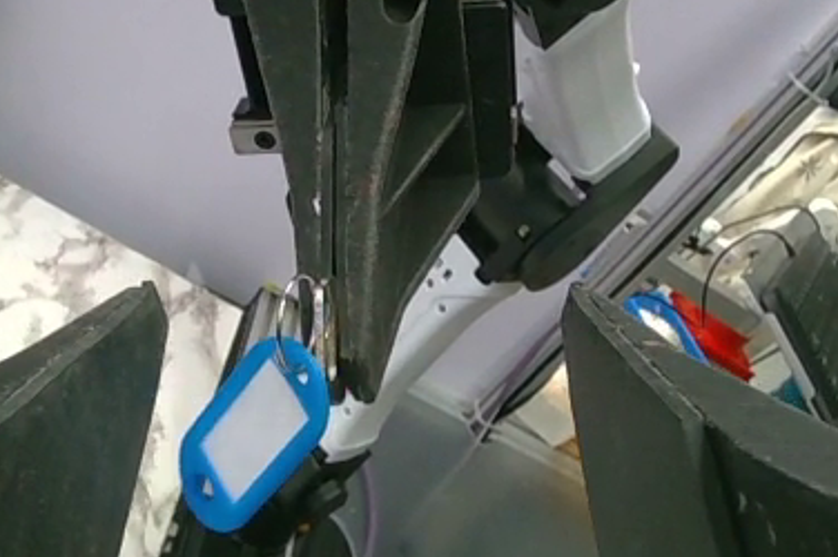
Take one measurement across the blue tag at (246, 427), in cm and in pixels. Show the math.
Physical size ≈ 2.0 cm
Edges: (214, 399), (294, 471)
Apparent size = √((294 - 214)² + (471 - 399)²) = 108 px
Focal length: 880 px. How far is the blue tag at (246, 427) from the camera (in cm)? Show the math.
Depth = focal length · physical size / apparent size = 880 · 2.0 / 108 = 16.3 cm
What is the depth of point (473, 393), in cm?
102.9
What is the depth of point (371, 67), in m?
0.180
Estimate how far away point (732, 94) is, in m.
0.841
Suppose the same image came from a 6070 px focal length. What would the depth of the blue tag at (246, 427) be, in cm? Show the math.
Depth = focal length · physical size / apparent size = 6070 · 2.0 / 108 = 112.4 cm
